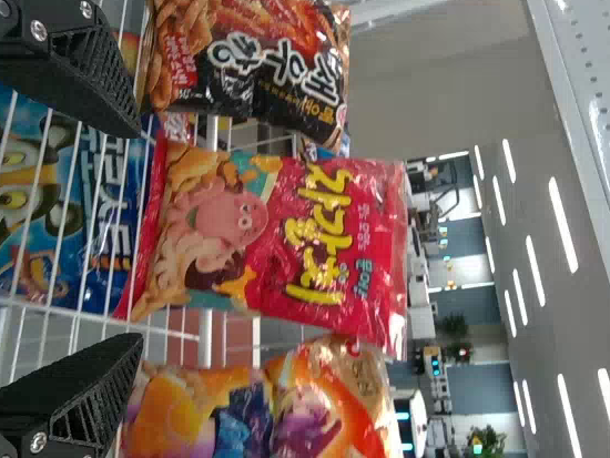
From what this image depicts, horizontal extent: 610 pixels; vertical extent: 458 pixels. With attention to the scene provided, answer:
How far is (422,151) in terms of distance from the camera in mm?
2326

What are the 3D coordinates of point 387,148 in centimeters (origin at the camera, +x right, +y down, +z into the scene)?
(43.1, -42.3, 228.2)

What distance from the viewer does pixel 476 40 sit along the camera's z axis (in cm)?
176.1

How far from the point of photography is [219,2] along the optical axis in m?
0.401

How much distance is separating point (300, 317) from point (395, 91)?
1.790 metres

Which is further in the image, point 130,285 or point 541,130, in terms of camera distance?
point 541,130

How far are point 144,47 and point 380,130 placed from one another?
1861 millimetres

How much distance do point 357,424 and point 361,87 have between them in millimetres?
1794

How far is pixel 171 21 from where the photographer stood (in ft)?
1.280

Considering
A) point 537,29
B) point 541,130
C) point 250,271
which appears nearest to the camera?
point 250,271

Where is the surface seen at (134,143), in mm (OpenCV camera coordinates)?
(-158, -79, 407)

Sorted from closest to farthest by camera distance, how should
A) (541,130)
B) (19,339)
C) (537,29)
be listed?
(537,29) < (19,339) < (541,130)

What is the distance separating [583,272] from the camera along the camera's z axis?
14.510 ft

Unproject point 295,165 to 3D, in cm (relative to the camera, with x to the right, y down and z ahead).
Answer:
(-0.8, -5.2, 36.2)

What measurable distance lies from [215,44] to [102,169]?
149 millimetres

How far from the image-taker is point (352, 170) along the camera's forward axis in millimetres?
379

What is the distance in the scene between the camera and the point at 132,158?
40.4 cm

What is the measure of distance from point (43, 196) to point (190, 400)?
0.230 meters

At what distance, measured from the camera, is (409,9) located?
46.9 cm

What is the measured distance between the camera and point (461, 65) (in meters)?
1.818

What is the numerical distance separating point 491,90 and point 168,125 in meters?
1.866

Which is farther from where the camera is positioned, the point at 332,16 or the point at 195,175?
the point at 332,16
